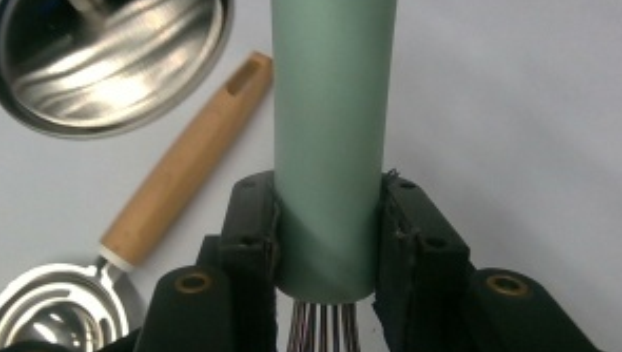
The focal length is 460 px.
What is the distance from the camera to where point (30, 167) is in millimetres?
228

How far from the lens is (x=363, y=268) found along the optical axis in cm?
9.6

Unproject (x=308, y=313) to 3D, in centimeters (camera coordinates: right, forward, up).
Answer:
(-0.1, 9.6, -2.9)

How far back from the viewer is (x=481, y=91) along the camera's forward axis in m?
0.226

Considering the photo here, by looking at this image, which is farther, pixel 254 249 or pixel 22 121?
pixel 22 121

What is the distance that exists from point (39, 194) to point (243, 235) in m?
0.191

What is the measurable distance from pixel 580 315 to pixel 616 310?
0.014m

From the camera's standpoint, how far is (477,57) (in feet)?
0.764

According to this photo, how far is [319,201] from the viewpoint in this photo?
0.298 ft

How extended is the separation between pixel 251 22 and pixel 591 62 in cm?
16.9

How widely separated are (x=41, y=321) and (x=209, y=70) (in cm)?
14.3

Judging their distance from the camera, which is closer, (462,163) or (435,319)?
(435,319)

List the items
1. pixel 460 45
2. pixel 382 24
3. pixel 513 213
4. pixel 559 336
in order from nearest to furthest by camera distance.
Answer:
pixel 559 336 < pixel 382 24 < pixel 513 213 < pixel 460 45

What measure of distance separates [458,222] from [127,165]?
6.29 inches

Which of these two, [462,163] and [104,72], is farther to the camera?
[104,72]

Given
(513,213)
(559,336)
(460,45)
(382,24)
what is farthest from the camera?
(460,45)

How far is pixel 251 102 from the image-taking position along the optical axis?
0.221 meters

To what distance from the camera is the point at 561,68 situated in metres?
0.228

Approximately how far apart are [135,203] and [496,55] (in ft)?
0.607

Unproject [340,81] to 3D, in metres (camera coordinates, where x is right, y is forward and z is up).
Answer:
(0.005, 0.085, 0.017)

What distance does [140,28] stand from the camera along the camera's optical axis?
246mm

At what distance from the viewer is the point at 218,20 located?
247mm

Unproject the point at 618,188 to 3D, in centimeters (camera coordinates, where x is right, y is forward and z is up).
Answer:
(13.2, 20.7, -0.6)
